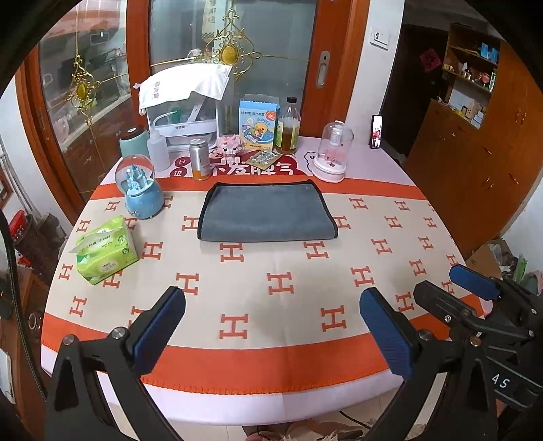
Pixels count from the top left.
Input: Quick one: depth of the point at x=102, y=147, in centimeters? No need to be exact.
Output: roughly 123 centimeters
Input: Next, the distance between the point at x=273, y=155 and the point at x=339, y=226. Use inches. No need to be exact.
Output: roughly 13 inches
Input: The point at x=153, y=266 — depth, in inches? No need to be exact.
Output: roughly 15 inches
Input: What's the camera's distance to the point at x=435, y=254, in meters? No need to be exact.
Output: roughly 0.45 meters
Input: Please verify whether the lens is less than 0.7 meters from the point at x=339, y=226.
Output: yep
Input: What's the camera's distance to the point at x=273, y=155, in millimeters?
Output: roughly 661 millimeters
